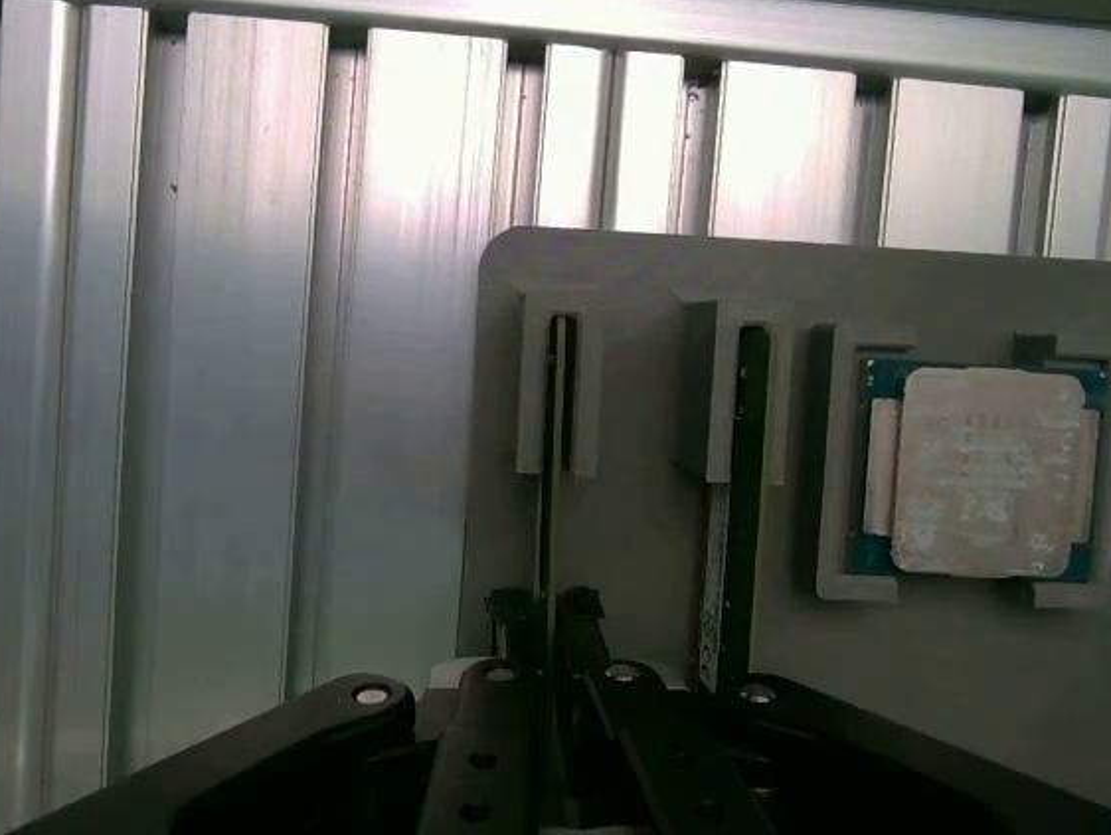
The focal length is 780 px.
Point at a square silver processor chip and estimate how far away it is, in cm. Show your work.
Location: (987, 507)
Edge pixels: (984, 577), (991, 369)
Apparent size = √((991 − 984)² + (577 − 369)²) = 208 px
True size ≈ 4.3 cm
Distance = focal length × true size ÷ apparent size = 780 × 4.3 ÷ 208 = 16.1 cm
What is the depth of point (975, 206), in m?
0.18
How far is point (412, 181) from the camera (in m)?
0.17
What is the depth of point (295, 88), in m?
0.17
